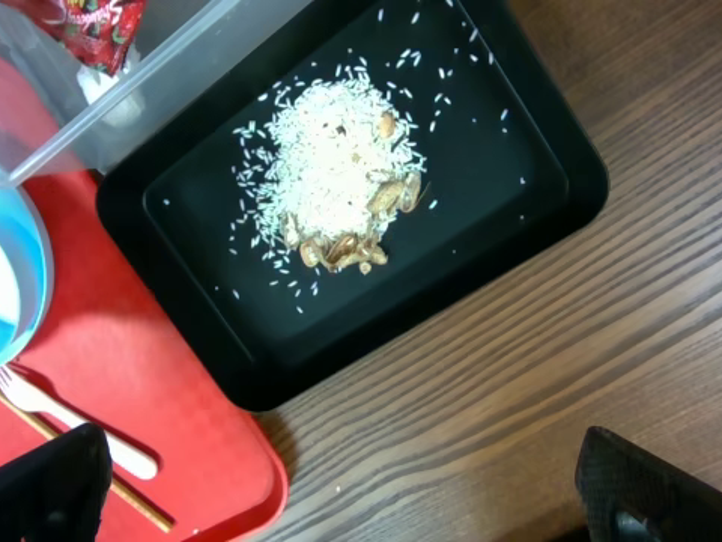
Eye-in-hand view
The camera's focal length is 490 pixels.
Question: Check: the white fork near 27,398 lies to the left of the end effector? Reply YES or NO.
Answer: YES

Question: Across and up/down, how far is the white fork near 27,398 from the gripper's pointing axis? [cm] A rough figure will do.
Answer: left by 26 cm, down by 18 cm

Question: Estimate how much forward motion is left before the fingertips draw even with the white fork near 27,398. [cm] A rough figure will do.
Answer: 24 cm

